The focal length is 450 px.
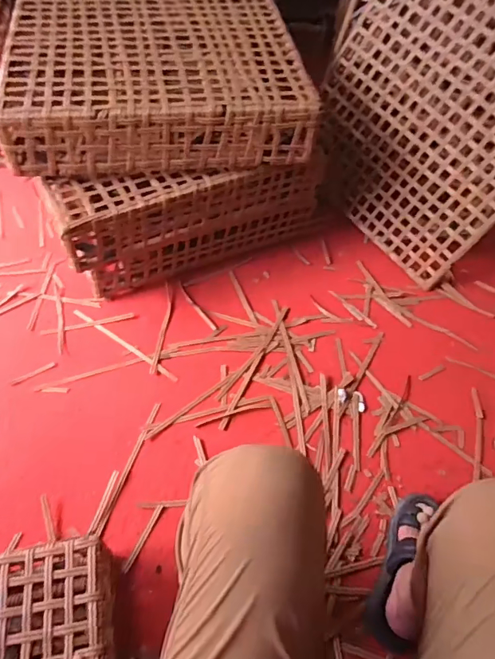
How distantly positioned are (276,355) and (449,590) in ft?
2.358

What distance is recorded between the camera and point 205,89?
0.919m

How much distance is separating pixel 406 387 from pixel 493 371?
26.4 centimetres

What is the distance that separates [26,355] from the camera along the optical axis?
3.480 ft

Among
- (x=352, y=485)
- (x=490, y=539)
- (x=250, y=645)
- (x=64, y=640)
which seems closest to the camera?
(x=250, y=645)

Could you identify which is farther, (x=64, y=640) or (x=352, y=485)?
(x=352, y=485)

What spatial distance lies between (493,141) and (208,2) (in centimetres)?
80.7

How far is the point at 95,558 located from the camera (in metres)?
0.696

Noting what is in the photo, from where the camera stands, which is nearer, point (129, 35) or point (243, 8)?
point (129, 35)

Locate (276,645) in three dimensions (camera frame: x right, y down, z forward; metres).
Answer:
(0.024, 0.257, 0.364)

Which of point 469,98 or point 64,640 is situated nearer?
point 64,640

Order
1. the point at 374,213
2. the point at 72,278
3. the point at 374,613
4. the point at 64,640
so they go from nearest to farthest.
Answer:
the point at 64,640
the point at 374,613
the point at 72,278
the point at 374,213

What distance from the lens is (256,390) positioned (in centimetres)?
107.0

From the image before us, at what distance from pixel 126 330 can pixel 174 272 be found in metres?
0.210

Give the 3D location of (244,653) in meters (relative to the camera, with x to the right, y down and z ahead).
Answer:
(-0.003, 0.265, 0.364)

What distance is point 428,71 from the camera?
1208mm

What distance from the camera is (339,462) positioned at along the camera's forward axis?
3.236ft

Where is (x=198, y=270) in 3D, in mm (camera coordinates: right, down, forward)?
(-139, -167, 1271)

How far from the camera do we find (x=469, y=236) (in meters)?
1.238

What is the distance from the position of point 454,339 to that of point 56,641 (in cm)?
113.3

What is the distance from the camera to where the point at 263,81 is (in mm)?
966

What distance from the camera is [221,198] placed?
1.053 m

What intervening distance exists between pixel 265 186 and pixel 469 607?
0.919 meters
